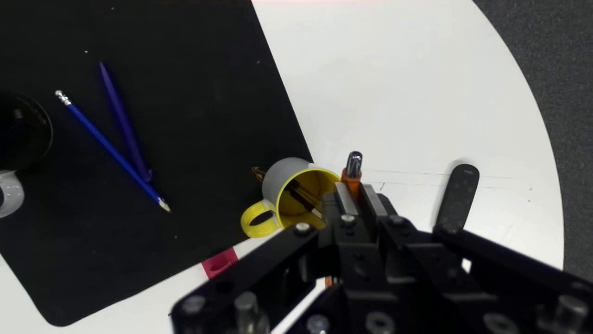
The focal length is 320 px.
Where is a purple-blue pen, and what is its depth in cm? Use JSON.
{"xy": [145, 172], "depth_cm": 36.5}
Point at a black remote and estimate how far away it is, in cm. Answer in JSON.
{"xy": [460, 190], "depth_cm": 48.3}
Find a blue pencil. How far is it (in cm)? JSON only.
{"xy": [151, 191], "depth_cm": 37.2}
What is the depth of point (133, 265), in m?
0.39
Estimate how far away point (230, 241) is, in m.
0.41
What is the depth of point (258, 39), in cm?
38.8
